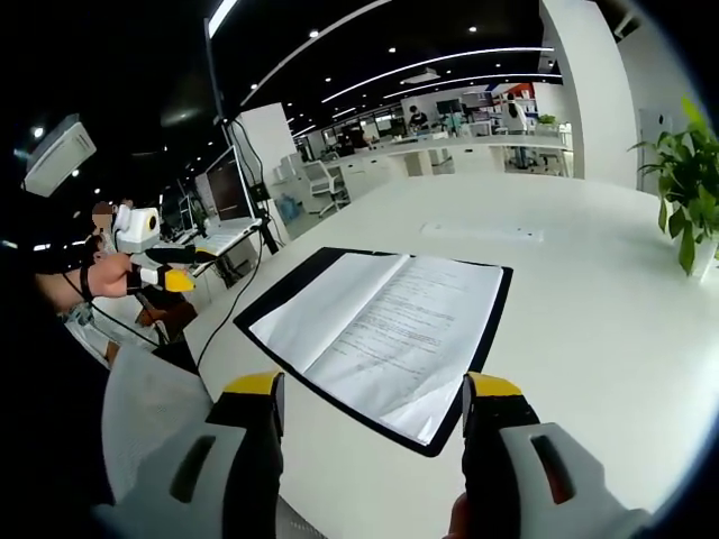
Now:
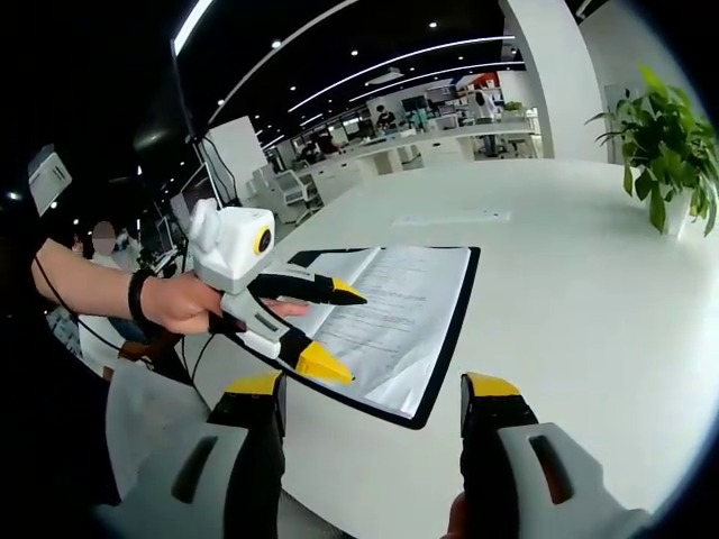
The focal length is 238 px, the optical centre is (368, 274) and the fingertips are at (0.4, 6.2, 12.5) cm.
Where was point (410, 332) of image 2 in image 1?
[435, 354]
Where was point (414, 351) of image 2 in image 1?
[438, 374]
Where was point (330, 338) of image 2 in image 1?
[349, 349]
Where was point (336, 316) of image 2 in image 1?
[357, 325]
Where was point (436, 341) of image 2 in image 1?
[461, 367]
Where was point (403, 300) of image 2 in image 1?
[431, 317]
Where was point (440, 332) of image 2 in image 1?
[467, 357]
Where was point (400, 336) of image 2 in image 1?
[425, 356]
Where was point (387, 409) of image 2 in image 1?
[402, 433]
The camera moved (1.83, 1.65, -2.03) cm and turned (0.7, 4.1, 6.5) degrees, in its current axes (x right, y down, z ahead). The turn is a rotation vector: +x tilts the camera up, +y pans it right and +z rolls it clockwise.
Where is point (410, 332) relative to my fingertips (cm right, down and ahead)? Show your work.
In image 1: (435, 354)
Lens distortion: too large to triangulate
Estimated depth ≈ 28.7 cm
Right of the camera ≈ 5.2 cm
Down from the camera ≈ 7.3 cm
From the fingertips = (right, down, depth) - fingertips = (5.2, 7.3, 28.7) - (0.4, 6.2, 12.5) = (4.8, 1.1, 16.2) cm
Between the fingers? no
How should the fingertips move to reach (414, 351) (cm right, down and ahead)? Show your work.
In image 1: (438, 374)
Lens distortion: too large to triangulate
Estimated depth ≈ 25.9 cm
Right of the camera ≈ 5.3 cm
Down from the camera ≈ 8.8 cm
From the fingertips = (right, down, depth) - fingertips = (5.3, 8.8, 25.9) - (0.4, 6.2, 12.5) = (4.9, 2.6, 13.4) cm
Between the fingers? no
